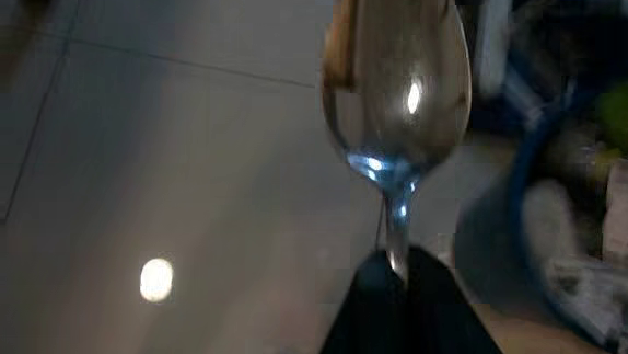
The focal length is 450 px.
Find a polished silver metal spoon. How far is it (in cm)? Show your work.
Position in the image: (395, 79)
Edges: (326, 117), (467, 117)
Size in pixels = 467 - 326 = 141 px
Physical size: about 3.6 cm
Depth = focal length * physical size / size in pixels = 450 * 3.6 / 141 = 11.5 cm
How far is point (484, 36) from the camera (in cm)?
70.8
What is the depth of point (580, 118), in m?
0.48
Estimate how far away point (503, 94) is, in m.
0.74
